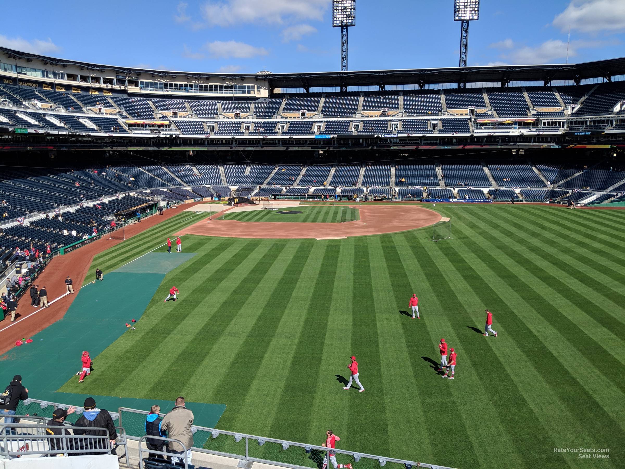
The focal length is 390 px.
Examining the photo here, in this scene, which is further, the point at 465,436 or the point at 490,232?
the point at 490,232

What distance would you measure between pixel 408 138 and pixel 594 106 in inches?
1211

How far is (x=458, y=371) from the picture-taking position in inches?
614

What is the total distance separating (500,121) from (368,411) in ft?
232

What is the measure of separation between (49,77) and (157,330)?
72390mm

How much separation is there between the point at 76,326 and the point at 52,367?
4229 mm

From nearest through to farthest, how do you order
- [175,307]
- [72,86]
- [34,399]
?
[34,399]
[175,307]
[72,86]

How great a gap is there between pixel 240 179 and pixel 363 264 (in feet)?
168

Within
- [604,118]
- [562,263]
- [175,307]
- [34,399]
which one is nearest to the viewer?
[34,399]

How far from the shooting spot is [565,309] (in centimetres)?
2062

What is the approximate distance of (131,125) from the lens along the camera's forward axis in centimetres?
7250

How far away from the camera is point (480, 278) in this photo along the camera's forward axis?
2569 centimetres

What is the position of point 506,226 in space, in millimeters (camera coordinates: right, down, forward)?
(20162, -826, 40844)

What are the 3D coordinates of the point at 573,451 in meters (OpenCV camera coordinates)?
(7.51, 6.26, 11.32)

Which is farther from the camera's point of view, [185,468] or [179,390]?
[179,390]

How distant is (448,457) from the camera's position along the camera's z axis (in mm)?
11258

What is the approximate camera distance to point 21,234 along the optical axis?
34.6 m

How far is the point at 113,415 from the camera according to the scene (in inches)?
445

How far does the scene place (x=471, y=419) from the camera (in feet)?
42.3

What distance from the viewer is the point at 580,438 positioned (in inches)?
463

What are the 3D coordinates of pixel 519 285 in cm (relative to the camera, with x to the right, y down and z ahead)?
(1276, 315, 2416)

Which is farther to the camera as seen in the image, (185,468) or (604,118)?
(604,118)

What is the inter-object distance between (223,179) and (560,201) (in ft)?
188
